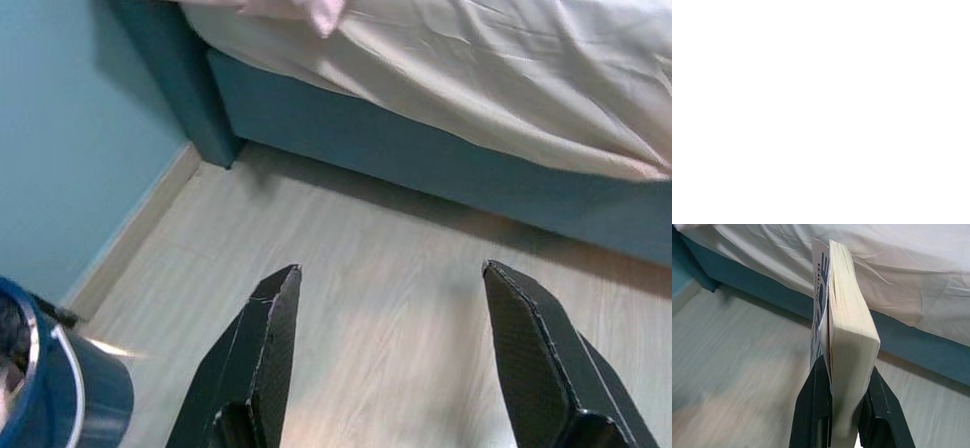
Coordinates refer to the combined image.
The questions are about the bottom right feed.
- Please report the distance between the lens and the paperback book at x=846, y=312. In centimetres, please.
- ~7.1 centimetres
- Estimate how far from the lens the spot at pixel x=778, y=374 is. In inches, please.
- ~28.2 inches
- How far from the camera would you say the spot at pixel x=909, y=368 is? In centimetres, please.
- ~71.6 centimetres
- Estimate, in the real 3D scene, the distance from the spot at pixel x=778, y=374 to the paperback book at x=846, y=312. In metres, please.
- ~0.688 metres
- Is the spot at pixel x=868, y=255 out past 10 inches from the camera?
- yes
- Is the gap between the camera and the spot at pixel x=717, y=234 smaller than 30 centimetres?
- no
